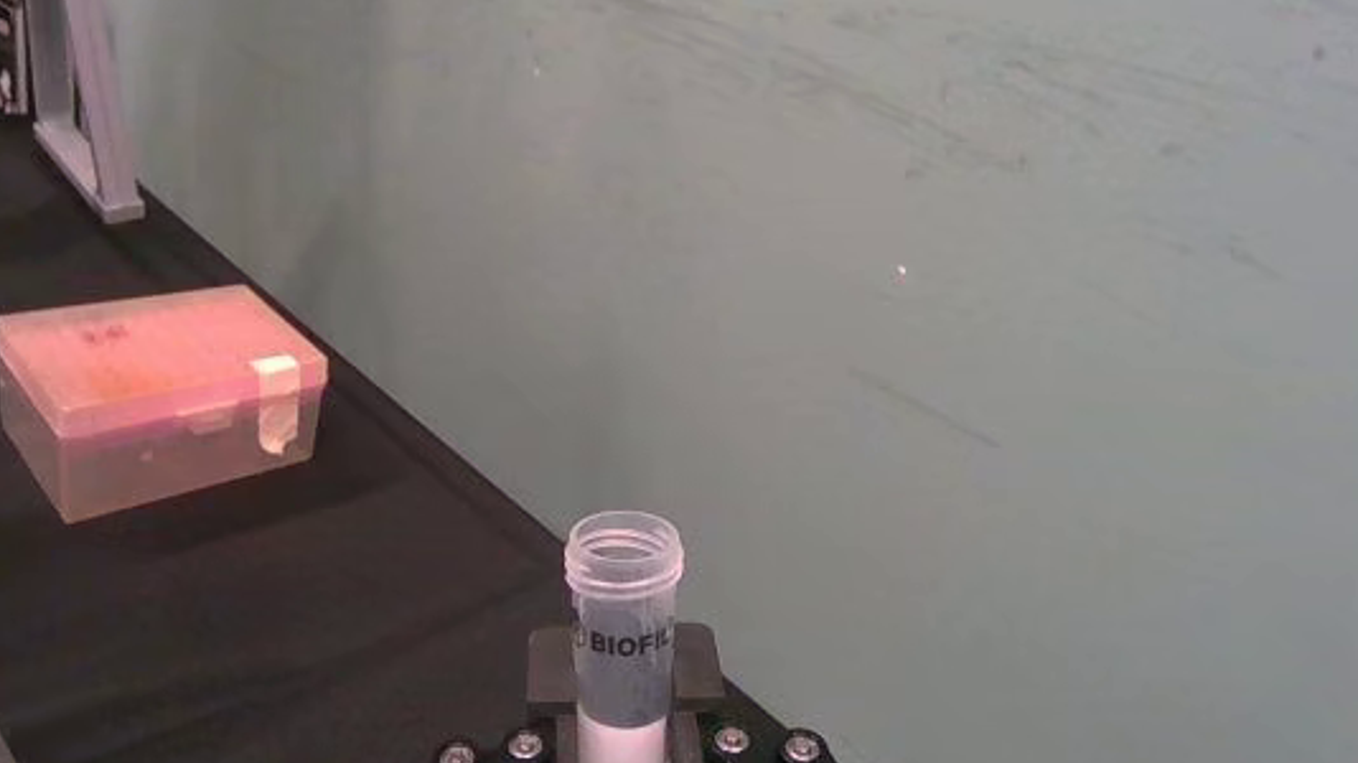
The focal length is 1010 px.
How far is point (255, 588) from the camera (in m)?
0.39
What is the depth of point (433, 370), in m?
1.10
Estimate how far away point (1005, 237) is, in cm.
64.2
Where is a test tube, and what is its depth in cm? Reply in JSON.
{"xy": [626, 749], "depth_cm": 14.5}
